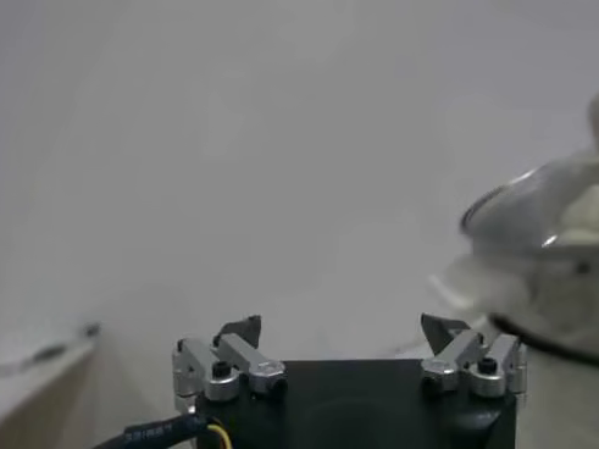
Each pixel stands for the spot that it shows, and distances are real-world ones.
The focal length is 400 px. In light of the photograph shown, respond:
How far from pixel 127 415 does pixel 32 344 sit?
0.586ft

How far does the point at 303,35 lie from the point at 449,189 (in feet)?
1.024

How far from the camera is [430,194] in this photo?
0.609 metres

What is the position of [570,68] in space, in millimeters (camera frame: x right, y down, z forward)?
(406, -233, 584)

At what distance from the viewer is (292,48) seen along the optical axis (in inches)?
22.75

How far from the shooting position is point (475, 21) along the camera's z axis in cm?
57.5

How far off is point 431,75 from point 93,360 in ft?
2.177

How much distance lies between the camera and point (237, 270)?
2.020 feet

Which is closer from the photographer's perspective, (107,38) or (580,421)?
(580,421)

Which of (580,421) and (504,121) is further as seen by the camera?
(504,121)

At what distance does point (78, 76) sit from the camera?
58.0 cm

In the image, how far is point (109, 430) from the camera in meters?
0.629

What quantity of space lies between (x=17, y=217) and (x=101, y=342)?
21.9 centimetres

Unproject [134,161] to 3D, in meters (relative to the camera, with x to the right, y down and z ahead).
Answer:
(-0.239, -0.091, 0.597)

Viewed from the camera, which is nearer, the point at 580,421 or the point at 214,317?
the point at 580,421

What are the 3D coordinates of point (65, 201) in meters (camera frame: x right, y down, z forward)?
(-0.342, -0.033, 0.601)

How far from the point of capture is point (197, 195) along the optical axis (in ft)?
1.984

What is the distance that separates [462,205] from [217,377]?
0.541 metres

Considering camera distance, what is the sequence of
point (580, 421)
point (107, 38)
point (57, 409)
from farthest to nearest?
point (57, 409), point (107, 38), point (580, 421)

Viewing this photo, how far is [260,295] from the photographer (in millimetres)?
619

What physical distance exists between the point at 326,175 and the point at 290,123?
91mm

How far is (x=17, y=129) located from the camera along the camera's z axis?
0.588m

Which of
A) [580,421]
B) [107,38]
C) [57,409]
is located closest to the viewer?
[580,421]
